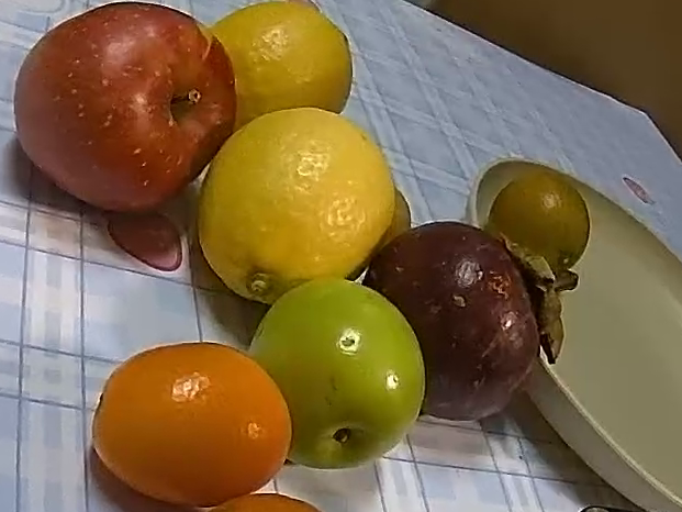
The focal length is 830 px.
Placing cropped thumbnails of the green fruit at x=339, y=354 and the red apple side by side in their original left-to-right order, which would be at the right end, the green fruit at x=339, y=354 or the red apple? -> the green fruit
To set a cup at the far left of the pair in the image, next to which object should it go, the orange at x=188, y=423 or the green fruit at x=339, y=354? -> the orange
